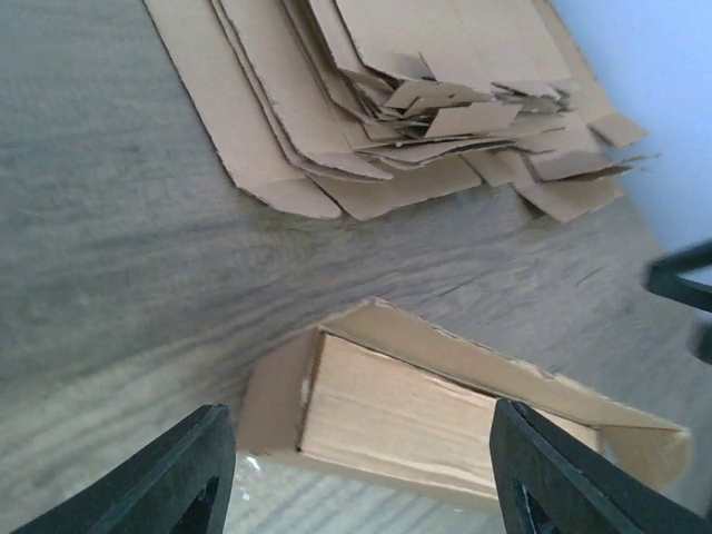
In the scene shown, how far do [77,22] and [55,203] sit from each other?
0.141 meters

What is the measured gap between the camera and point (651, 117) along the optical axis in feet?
2.014

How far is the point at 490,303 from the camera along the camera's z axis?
38.1 centimetres

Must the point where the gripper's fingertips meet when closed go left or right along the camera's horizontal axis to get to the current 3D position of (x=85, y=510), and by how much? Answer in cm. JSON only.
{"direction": "left", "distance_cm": 3.5}

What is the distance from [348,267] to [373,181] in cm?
6.5

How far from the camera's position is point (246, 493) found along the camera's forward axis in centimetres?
22.9

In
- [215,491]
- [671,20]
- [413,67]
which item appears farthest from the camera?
[671,20]

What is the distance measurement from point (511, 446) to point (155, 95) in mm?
314

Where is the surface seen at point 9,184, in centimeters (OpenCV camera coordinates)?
(-18.8, -4.7, 23.1)

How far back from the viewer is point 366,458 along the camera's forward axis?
17.3 centimetres

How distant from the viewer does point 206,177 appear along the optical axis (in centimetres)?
29.2

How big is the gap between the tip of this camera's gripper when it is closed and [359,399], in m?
0.087

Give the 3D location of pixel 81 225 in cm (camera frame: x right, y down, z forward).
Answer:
(-15.6, -2.5, 24.1)

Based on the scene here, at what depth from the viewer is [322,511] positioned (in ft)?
0.804

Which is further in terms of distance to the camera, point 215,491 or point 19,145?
point 19,145

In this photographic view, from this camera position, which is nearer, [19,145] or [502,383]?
[502,383]

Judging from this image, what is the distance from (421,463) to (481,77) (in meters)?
0.399

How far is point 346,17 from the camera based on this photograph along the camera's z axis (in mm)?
378

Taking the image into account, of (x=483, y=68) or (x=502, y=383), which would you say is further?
(x=483, y=68)

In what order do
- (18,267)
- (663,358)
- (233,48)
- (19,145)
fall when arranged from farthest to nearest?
(663,358) → (233,48) → (19,145) → (18,267)

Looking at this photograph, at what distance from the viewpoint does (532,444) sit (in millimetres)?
74

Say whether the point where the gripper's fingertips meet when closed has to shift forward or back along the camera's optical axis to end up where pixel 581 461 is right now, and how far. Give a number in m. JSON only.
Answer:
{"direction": "back", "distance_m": 0.030}

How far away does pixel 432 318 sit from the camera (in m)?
0.341

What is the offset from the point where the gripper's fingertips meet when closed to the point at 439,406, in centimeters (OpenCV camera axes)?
(3.6, 2.7, 10.4)

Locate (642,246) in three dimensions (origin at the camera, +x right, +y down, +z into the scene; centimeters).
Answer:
(37.2, -3.2, 56.9)

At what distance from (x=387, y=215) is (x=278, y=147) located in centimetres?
10.2

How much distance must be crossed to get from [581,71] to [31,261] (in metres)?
0.699
